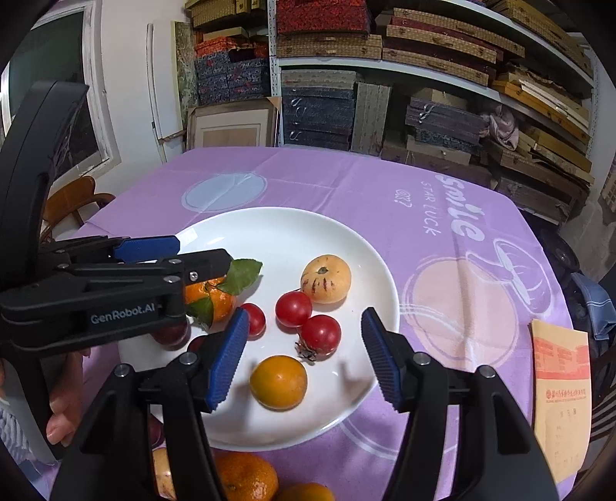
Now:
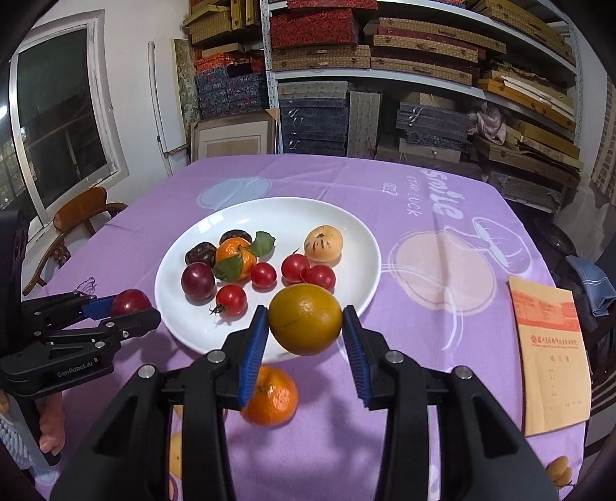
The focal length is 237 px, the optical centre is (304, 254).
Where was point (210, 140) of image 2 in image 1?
[207, 127]
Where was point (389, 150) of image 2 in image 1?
[395, 146]
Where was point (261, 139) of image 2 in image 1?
[261, 128]
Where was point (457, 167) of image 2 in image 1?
[465, 169]
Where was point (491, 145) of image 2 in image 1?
[503, 151]
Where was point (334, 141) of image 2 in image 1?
[338, 133]
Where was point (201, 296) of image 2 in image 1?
[171, 342]
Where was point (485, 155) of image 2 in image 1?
[496, 160]
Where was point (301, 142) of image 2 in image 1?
[303, 133]
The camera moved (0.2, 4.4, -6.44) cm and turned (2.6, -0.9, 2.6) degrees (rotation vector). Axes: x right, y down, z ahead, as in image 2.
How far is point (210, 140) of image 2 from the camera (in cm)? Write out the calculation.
In image 1: (207, 127)
Lens distortion: too large to triangulate
Estimated depth ~ 131.7 cm
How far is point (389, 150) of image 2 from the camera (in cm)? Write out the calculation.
In image 1: (395, 146)
Lens distortion: too large to triangulate
Estimated depth ~ 114.2 cm
